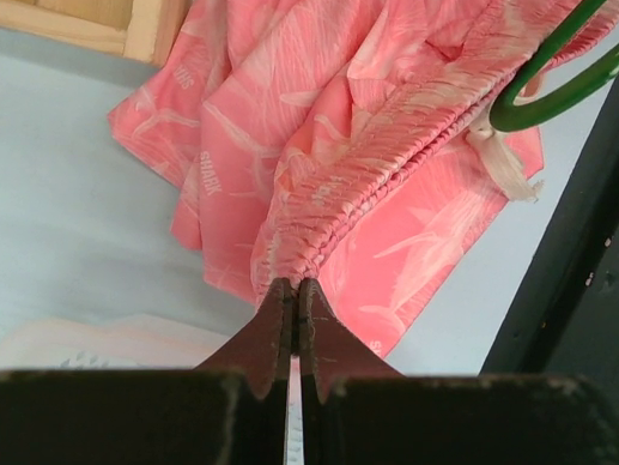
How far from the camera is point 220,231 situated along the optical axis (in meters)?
0.275

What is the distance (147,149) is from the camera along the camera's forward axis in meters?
0.293

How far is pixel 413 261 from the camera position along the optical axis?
11.12 inches

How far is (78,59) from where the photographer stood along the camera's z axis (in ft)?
0.976

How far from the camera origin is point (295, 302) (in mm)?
121

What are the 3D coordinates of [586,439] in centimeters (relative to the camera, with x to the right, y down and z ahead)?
(1.9, 1.4, 3.2)

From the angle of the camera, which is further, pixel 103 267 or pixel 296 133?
pixel 103 267

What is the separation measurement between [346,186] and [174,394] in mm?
139

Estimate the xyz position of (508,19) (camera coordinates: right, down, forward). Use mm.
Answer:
(96, -103, 227)

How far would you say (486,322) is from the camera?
1.108 feet

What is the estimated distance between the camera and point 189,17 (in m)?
0.272

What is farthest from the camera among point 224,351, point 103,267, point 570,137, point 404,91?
point 103,267

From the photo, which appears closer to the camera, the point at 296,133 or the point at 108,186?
the point at 296,133

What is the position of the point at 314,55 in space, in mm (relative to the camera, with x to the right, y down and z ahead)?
(2, -88, 233)

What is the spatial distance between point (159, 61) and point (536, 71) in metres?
0.194

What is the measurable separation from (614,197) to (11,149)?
0.410 metres

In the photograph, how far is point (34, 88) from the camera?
0.303 metres

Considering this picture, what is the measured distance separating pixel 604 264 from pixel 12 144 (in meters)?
0.413

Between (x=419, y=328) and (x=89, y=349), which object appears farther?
(x=419, y=328)

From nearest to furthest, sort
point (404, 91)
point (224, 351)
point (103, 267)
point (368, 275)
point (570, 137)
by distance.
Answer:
point (224, 351)
point (404, 91)
point (368, 275)
point (570, 137)
point (103, 267)

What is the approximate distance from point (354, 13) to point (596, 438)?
0.734 ft

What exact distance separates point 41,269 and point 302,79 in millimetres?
238

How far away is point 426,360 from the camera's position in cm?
34.5
